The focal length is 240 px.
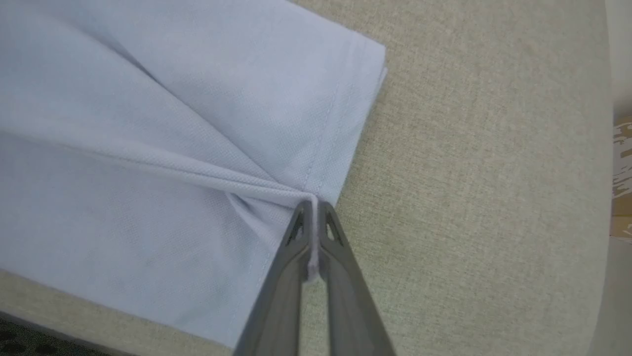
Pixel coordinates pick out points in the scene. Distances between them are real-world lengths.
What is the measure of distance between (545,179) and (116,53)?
0.258 m

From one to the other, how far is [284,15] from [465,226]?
150 mm

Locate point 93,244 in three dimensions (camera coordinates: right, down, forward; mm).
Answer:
(-101, 22, 107)

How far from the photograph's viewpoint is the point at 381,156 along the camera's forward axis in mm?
132

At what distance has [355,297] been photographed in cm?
6.2

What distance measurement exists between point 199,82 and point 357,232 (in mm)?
104

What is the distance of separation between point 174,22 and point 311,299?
0.149 m

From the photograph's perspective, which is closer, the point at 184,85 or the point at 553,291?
the point at 184,85

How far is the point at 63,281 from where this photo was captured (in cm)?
10.4

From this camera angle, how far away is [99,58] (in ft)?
0.348

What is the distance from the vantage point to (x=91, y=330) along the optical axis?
10.7 centimetres

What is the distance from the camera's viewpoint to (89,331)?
10.7cm

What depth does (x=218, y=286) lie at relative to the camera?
0.115 m

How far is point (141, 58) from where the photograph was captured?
4.29 inches

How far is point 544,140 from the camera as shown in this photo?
0.528 ft

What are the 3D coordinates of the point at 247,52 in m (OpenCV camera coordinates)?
(-0.033, -0.068, 0.115)

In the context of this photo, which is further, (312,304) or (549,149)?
(549,149)

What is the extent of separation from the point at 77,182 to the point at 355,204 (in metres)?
0.131

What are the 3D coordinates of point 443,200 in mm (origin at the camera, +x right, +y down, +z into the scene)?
(72, 2, 138)

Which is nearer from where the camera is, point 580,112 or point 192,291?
point 192,291

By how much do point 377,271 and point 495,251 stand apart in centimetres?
7.8
